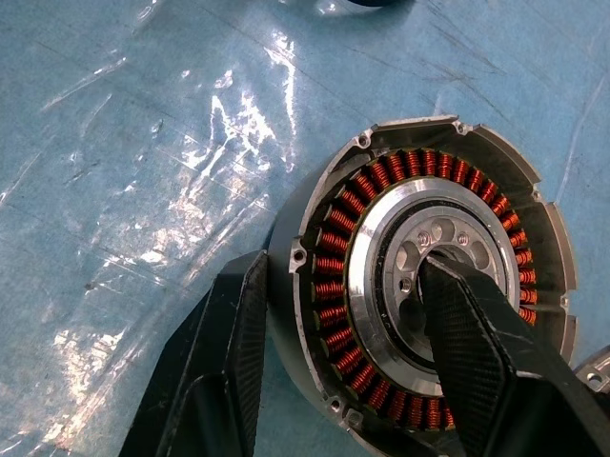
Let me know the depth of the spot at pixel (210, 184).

about 11.5 cm

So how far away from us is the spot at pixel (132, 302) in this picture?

about 10.2 cm

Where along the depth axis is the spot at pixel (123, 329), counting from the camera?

about 10.0 cm

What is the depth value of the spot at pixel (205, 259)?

about 11.1 cm

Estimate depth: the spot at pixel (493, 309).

about 7.2 cm

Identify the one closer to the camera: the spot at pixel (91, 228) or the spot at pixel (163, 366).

the spot at pixel (163, 366)

